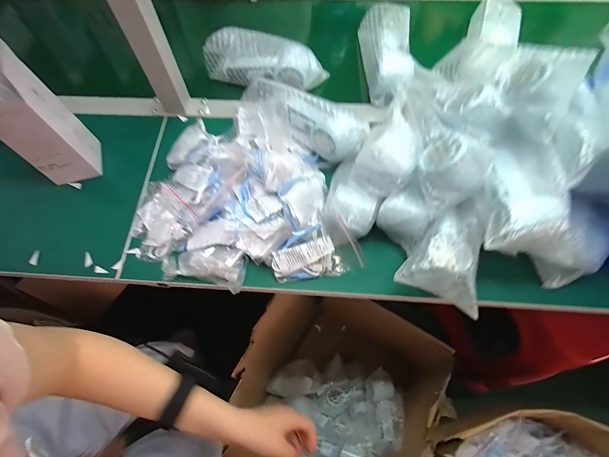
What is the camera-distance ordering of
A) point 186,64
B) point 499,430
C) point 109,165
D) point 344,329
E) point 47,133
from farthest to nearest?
point 344,329
point 186,64
point 499,430
point 109,165
point 47,133

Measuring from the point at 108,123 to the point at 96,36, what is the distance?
0.442 meters

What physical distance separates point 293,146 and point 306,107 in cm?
6.0

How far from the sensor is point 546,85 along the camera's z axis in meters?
0.379

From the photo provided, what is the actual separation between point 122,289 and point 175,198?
669 mm

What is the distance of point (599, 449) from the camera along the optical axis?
2.267ft

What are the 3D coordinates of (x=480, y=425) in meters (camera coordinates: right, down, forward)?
(0.359, 0.404, 0.676)

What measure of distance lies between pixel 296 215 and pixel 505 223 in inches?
9.28

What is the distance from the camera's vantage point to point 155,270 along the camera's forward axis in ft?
1.476

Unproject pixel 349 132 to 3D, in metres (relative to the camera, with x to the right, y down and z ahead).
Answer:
(0.063, -0.137, 0.466)

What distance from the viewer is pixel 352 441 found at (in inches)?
33.33

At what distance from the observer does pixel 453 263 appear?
15.41 inches

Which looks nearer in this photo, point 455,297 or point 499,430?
point 455,297

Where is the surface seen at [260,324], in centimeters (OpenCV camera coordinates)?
(-11.5, 24.9, 83.8)

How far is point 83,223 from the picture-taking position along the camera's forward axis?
1.669 feet

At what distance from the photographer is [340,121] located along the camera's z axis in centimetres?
47.0

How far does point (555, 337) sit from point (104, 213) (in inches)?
40.61

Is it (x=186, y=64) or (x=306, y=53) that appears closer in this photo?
(x=306, y=53)

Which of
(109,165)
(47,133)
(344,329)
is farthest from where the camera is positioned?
(344,329)

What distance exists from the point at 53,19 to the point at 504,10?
3.275 feet

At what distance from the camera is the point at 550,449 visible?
0.774 metres

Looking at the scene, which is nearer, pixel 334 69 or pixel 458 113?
pixel 458 113

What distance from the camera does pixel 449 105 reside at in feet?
1.461
